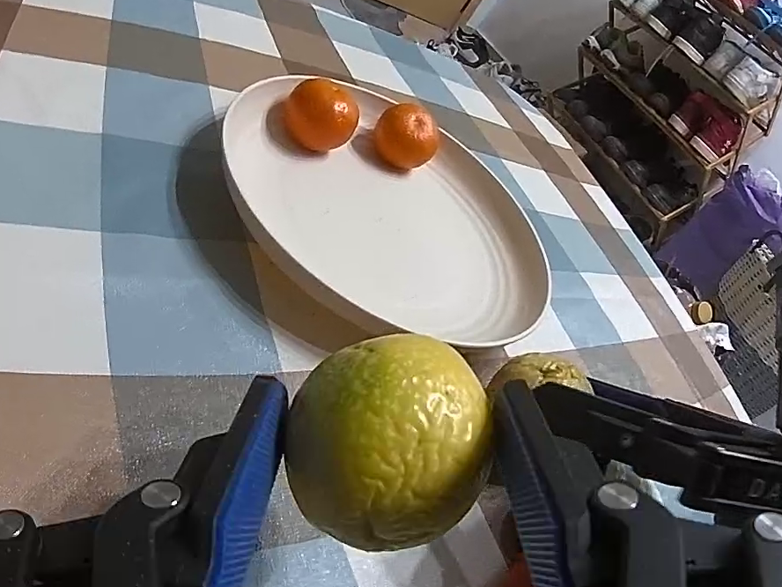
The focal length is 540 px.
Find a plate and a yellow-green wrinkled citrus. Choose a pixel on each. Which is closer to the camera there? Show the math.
Plate: pixel (430, 248), depth ≈ 30.2 cm
Yellow-green wrinkled citrus: pixel (391, 419), depth ≈ 10.2 cm
Depths: 10.2 < 30.2
Answer: yellow-green wrinkled citrus
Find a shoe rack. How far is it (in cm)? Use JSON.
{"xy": [753, 117], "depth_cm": 132.2}
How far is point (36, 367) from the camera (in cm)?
14.5
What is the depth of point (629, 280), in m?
0.440
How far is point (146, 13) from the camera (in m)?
0.330
